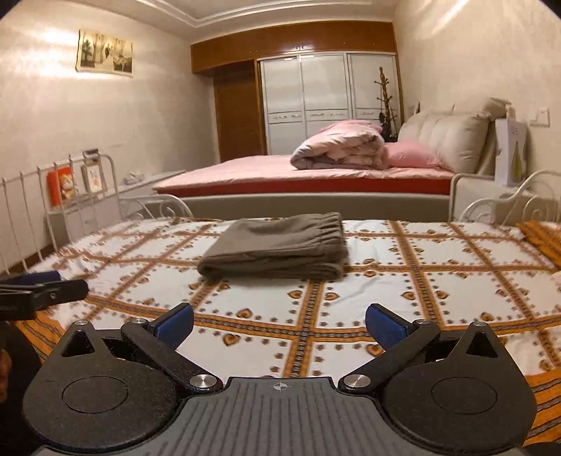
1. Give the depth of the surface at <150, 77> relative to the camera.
2.78 m
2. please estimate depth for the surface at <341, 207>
1.31 m
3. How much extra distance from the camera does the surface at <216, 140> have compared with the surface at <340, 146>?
3.29 m
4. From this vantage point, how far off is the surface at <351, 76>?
3.36 m
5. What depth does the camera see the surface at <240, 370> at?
0.30 m
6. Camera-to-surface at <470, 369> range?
0.05 m
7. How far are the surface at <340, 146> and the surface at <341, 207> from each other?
0.39 m
